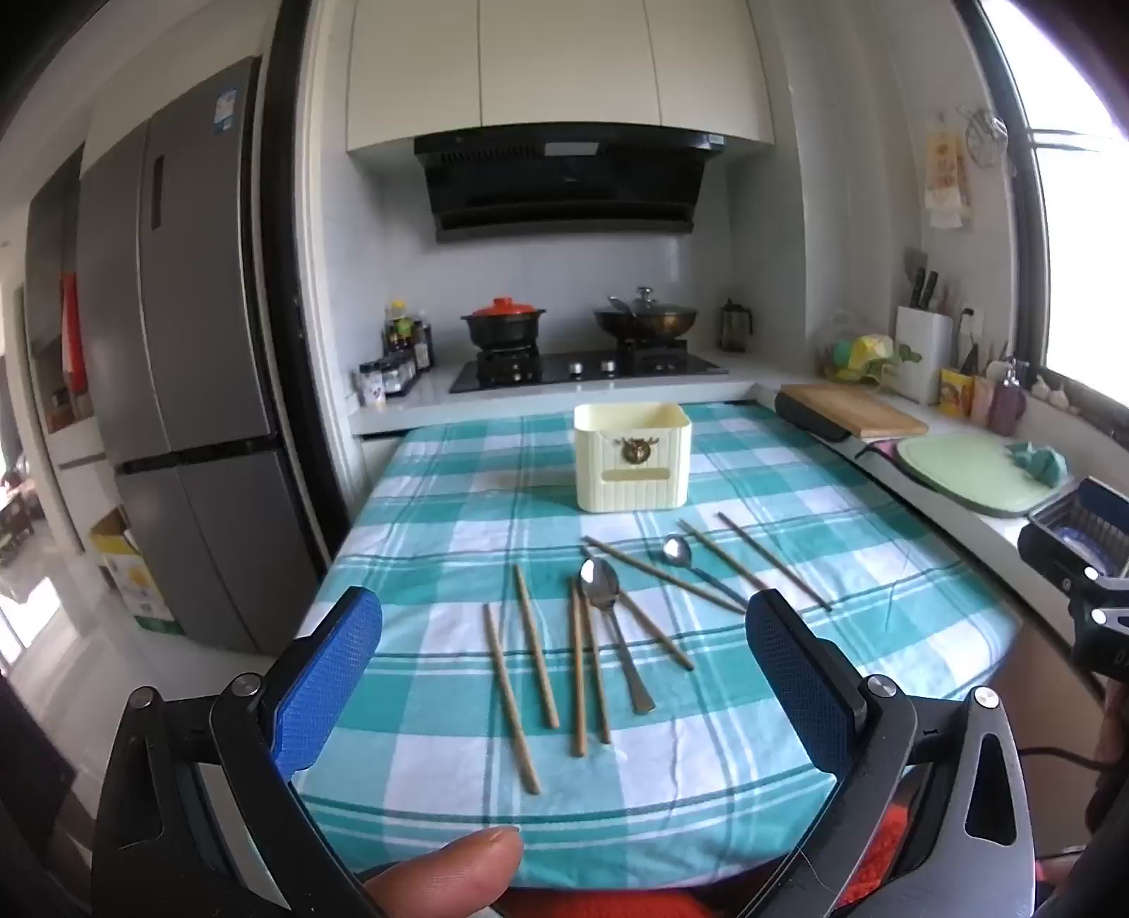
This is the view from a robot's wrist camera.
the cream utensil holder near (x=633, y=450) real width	15.5cm
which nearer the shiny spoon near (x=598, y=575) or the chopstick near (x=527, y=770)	the chopstick
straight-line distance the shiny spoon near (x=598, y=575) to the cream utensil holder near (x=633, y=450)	18.6cm
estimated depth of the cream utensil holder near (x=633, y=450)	57.4cm
